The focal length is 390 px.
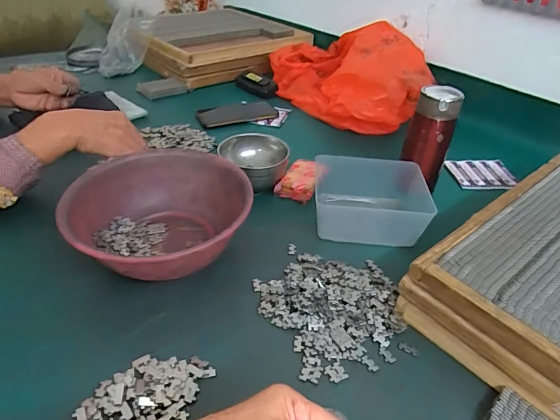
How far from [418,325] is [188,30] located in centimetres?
110.1

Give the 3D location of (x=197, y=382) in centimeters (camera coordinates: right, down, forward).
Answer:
(-7.6, 15.9, 36.4)

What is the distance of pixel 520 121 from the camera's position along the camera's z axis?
788mm

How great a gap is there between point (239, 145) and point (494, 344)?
0.443 m

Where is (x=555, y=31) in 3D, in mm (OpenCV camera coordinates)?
(482, -313, 691)

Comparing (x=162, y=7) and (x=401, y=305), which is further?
(x=162, y=7)

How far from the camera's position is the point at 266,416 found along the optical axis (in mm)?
248

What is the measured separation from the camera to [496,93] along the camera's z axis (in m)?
0.813

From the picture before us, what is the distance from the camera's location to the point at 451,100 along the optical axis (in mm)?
543

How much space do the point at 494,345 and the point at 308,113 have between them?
24.66 inches

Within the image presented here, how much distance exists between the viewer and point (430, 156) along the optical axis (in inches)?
23.44

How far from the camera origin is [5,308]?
1.406ft

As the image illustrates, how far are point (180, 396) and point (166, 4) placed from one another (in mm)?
1479

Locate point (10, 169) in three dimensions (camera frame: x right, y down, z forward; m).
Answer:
(-0.351, -0.053, 0.515)

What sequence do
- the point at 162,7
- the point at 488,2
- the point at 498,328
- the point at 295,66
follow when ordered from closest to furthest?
the point at 498,328, the point at 488,2, the point at 295,66, the point at 162,7

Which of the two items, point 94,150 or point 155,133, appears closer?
point 94,150

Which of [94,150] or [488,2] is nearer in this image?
[94,150]

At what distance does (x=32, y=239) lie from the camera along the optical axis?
20.32 inches

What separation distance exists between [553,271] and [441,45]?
62.3 cm

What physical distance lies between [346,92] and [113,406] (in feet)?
2.138

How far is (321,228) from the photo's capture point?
0.537 m

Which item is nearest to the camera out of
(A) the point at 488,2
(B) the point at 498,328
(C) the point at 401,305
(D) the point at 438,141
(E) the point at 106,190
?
(B) the point at 498,328

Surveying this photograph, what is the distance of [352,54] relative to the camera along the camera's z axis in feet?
2.593
